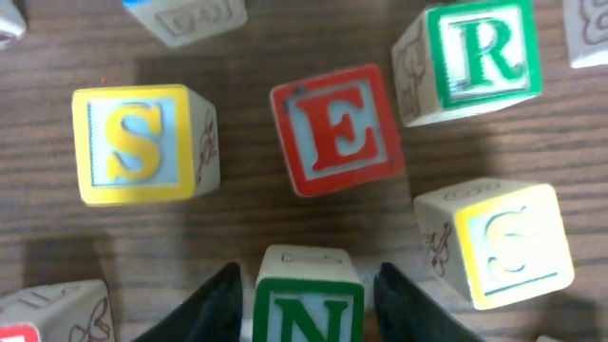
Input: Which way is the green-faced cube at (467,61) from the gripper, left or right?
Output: Confirmed: right.
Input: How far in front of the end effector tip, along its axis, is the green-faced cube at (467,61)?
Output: Something like 1.7 cm.
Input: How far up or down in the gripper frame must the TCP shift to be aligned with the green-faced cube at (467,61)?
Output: It's 6.2 cm up in the gripper's frame.
